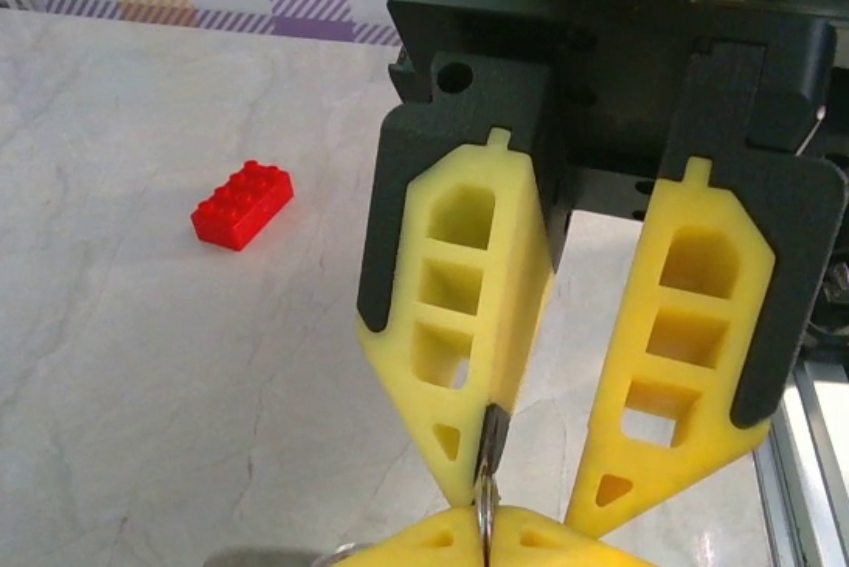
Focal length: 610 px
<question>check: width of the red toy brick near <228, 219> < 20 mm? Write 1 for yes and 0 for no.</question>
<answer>0</answer>
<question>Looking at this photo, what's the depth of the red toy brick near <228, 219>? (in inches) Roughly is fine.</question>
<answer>Its depth is about 14 in.</answer>
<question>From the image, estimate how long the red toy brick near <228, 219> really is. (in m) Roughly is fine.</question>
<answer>Estimated 0.07 m.</answer>
